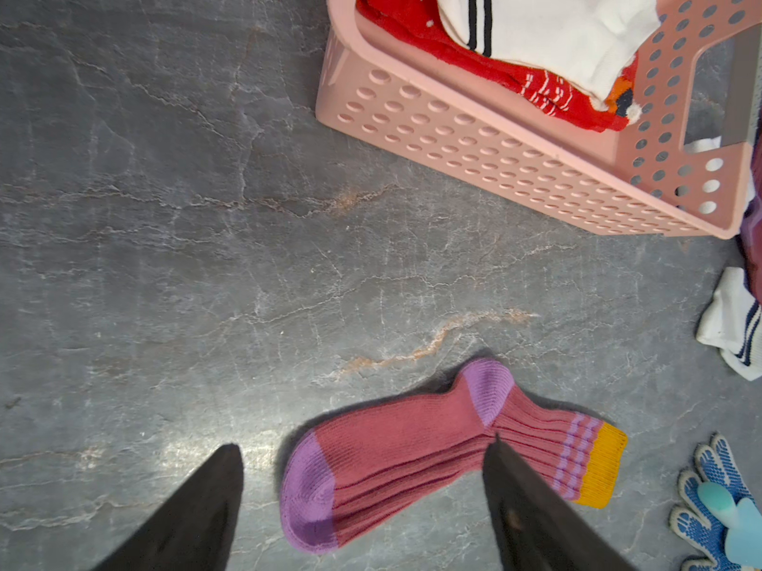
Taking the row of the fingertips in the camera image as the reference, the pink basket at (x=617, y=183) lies above it.
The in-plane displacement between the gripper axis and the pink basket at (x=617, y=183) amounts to 14.1 centimeters to the right and 5.4 centimeters up.
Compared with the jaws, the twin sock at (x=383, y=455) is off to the right.
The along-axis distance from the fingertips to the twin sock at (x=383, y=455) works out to 8.1 centimeters.
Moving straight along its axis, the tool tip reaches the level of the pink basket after 11.5 centimeters.
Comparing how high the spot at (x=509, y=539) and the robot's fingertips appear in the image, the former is lower.
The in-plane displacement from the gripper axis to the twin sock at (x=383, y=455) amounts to 1.8 centimeters to the right and 10.7 centimeters down.
